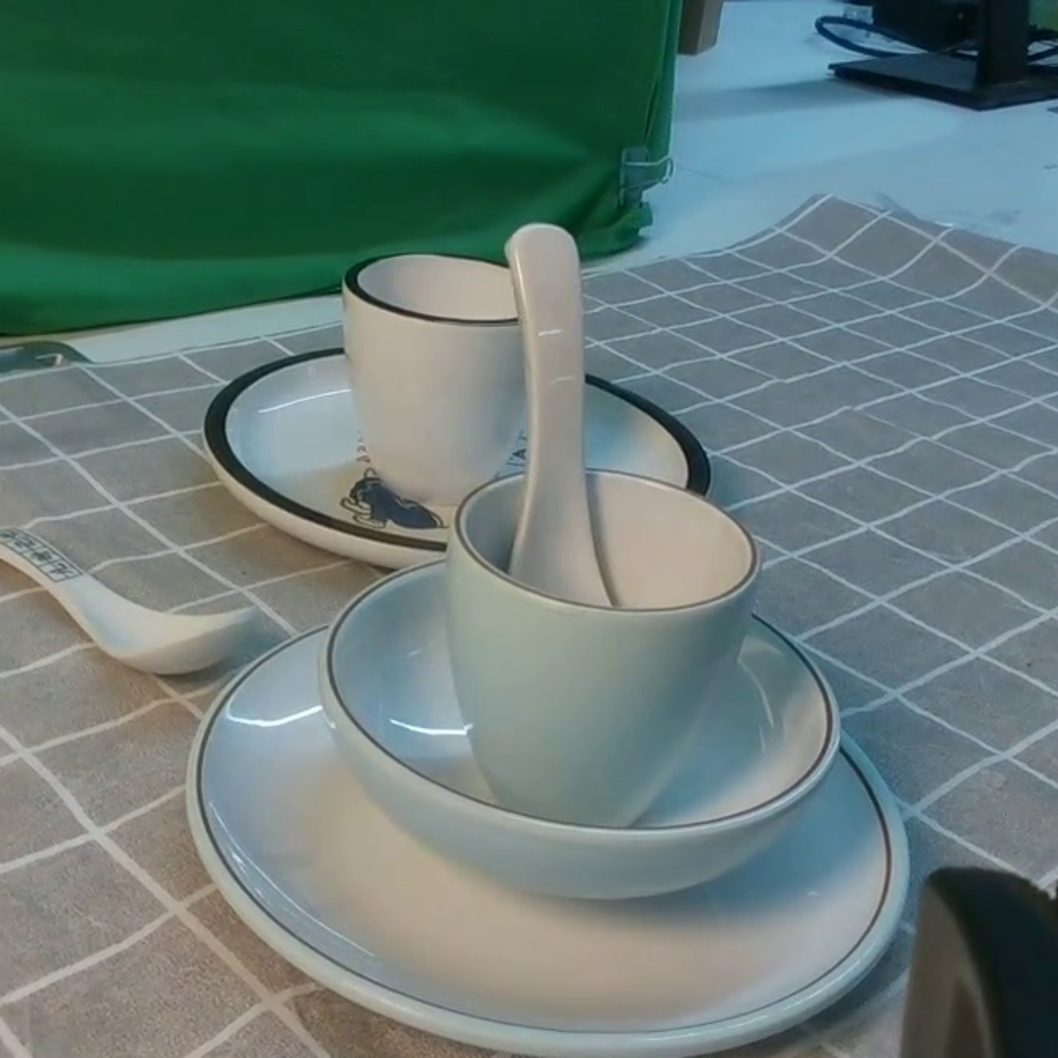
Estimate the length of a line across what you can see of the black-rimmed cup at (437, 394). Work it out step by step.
Real span ≈ 9.3 cm
Endpoints: (425, 256), (447, 504)
Span in pixels = √((447 - 425)² + (504 - 256)²) = 249 px
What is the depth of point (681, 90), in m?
1.298
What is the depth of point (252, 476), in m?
0.507
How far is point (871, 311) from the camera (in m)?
0.807
